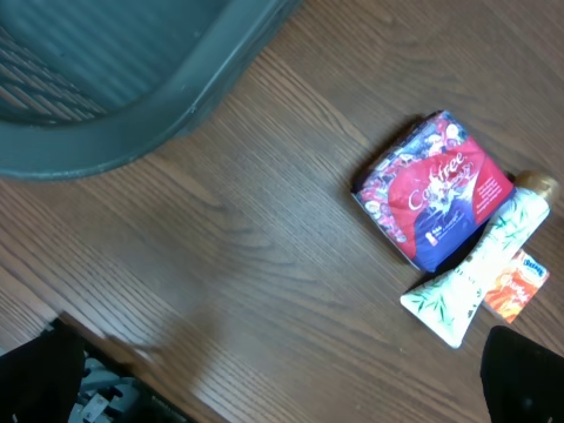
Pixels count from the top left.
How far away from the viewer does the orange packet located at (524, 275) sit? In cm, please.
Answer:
about 42.5 cm
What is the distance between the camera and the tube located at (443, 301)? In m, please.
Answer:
about 0.403 m
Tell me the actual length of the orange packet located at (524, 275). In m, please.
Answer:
about 0.074 m
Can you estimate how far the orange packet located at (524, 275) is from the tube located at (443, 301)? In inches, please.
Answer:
about 4.2 in
